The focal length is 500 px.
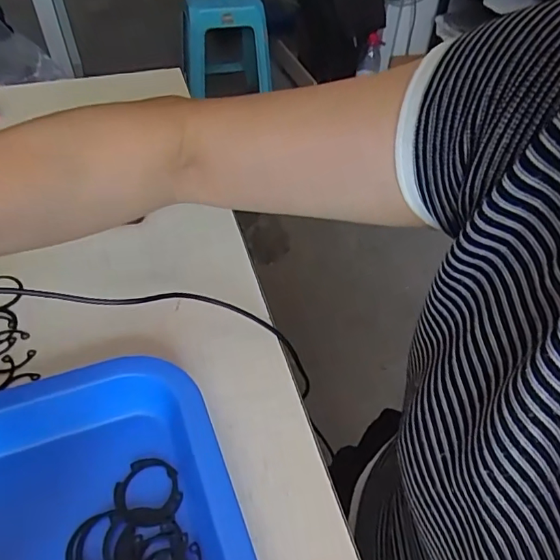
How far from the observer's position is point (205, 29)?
161.0 centimetres

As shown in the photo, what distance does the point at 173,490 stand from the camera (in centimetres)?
29.4

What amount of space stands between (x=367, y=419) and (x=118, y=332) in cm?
127.1

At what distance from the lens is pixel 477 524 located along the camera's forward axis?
22.4 cm

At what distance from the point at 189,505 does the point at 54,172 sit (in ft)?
0.649

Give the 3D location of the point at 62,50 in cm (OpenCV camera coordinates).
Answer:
(-68.9, -72.8, 159.6)

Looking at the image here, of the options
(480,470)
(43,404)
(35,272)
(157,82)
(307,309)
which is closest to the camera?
(480,470)

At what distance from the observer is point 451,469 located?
0.239m

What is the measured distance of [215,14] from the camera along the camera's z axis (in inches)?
63.02

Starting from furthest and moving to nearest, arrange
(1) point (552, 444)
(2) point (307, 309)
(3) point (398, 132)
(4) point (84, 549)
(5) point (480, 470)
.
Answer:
1. (2) point (307, 309)
2. (4) point (84, 549)
3. (3) point (398, 132)
4. (5) point (480, 470)
5. (1) point (552, 444)

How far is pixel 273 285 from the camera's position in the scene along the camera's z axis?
51.77 inches

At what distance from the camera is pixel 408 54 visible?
198.2 cm

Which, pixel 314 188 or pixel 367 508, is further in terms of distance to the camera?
pixel 367 508

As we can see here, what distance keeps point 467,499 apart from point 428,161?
156 millimetres

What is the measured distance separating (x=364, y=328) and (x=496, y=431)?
1250 millimetres

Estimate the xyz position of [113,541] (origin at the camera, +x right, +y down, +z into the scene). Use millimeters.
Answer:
(-90, 141, 272)

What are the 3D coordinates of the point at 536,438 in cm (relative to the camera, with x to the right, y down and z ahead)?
(10.0, 6.2, 19.6)

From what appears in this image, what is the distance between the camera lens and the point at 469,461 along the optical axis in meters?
0.226

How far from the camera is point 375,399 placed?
1.522m

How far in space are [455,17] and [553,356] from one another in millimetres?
1973

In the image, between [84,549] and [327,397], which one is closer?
[84,549]

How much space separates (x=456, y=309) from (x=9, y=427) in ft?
0.863

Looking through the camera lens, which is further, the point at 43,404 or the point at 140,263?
the point at 140,263
